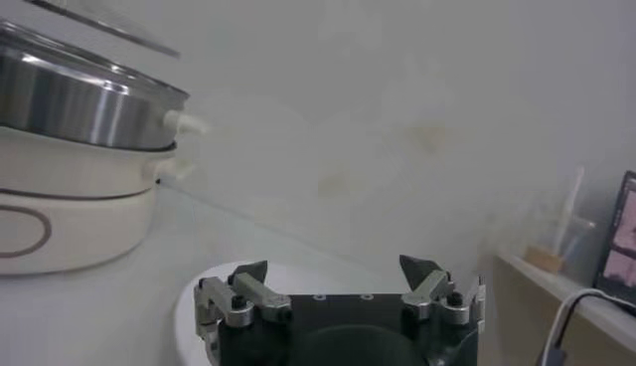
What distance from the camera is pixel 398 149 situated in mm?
699

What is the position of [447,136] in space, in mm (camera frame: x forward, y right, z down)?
(690, 269, -110)

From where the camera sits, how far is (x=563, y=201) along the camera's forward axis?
0.671 meters

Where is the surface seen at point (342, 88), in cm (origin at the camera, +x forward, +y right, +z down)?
(69.8, 4.6, -21.5)

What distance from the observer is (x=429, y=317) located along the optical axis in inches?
5.90

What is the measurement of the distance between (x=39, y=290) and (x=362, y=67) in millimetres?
623

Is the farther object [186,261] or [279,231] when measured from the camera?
[279,231]

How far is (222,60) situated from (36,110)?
458mm

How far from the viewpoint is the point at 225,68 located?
0.703 metres

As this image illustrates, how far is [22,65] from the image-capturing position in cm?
28.4

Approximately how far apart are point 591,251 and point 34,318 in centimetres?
88.7

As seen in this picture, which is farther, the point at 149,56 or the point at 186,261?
the point at 149,56

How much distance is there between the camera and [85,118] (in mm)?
313

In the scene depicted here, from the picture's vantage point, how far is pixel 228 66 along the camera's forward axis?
70.2 centimetres

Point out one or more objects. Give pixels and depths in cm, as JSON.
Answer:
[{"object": "steel wall", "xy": [79, 104], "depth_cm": 30.7}]

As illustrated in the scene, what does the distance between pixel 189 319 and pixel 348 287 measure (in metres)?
0.313

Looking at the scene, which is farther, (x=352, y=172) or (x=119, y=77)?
(x=352, y=172)

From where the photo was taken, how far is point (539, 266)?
651 mm
